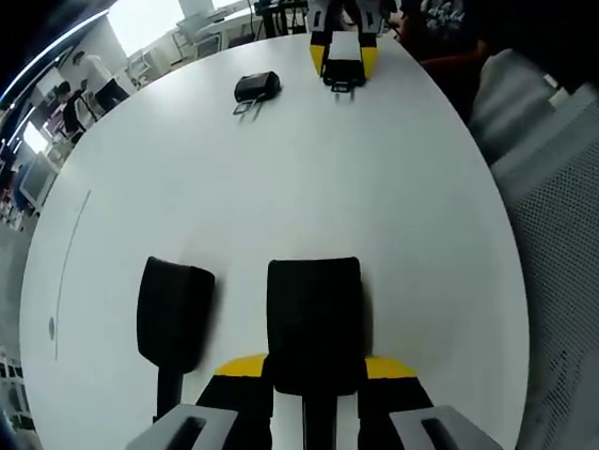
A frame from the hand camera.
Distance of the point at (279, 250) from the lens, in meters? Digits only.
0.156
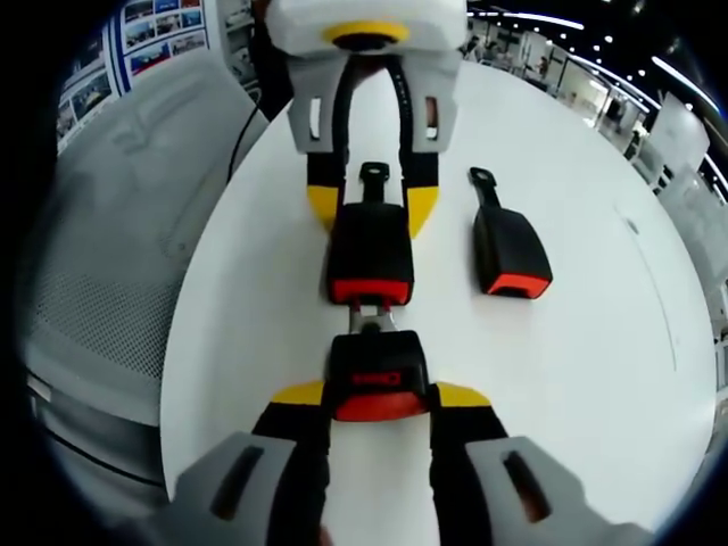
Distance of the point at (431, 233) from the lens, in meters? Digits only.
0.186
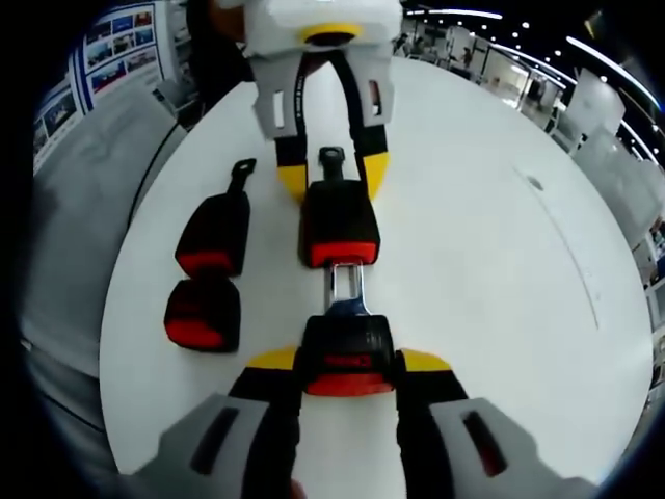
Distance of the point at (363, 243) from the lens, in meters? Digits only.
0.139
